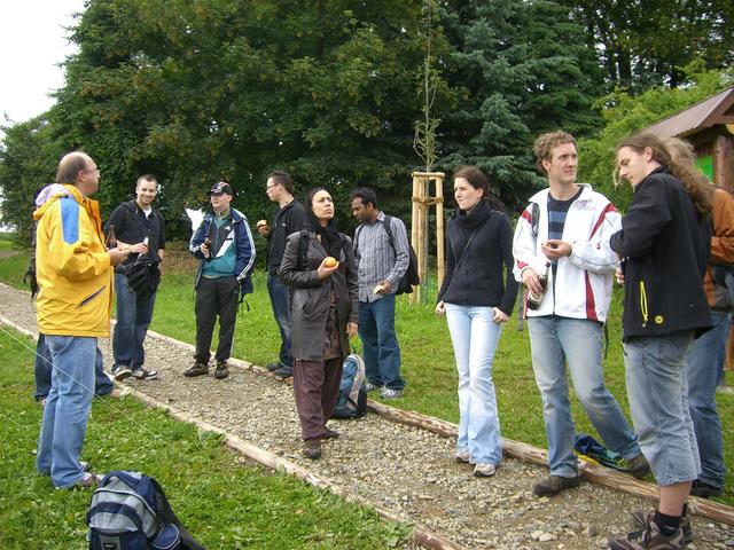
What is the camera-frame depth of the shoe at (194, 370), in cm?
745.5
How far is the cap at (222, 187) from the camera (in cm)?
725.0
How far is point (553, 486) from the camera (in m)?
4.17
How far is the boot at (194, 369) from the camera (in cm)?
745.5
